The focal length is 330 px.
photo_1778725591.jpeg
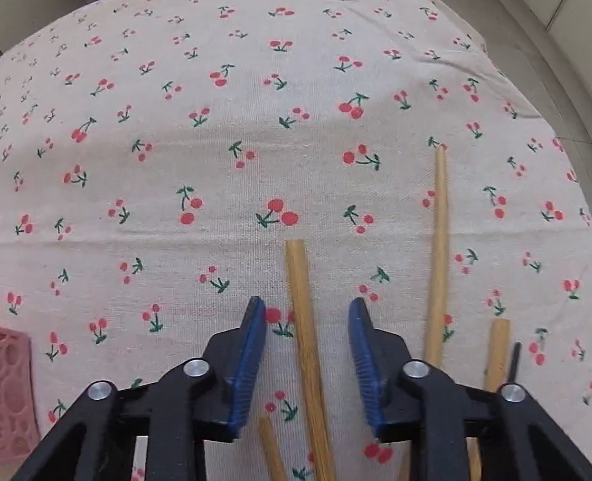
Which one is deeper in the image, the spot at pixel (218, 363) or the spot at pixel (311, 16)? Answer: The spot at pixel (311, 16)
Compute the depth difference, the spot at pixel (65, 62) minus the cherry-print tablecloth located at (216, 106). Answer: 26 millimeters
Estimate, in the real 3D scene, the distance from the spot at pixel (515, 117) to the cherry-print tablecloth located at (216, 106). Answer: 183 millimeters
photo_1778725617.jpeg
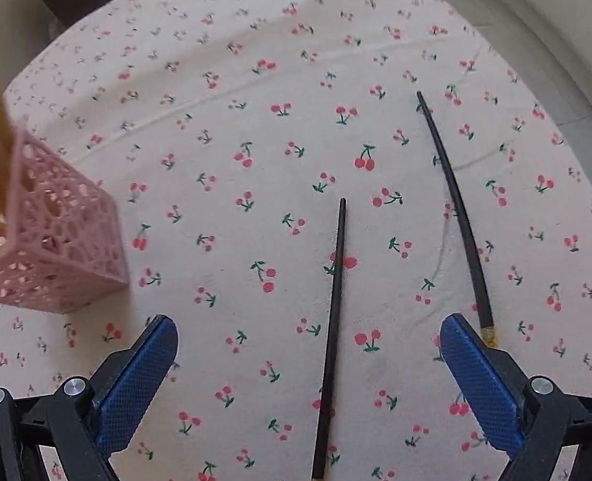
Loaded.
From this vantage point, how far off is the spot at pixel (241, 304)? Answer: 175 millimeters
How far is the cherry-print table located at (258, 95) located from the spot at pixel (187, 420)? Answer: 214 millimeters
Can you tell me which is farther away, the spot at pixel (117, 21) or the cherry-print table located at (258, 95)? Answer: The spot at pixel (117, 21)
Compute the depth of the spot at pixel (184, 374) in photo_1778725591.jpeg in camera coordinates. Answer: 76 millimeters
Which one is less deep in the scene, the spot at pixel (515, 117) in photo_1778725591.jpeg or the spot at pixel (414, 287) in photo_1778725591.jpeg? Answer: The spot at pixel (414, 287) in photo_1778725591.jpeg
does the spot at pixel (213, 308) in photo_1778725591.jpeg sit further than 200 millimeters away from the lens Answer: No
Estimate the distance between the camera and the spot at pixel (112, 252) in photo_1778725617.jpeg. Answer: 179 millimeters
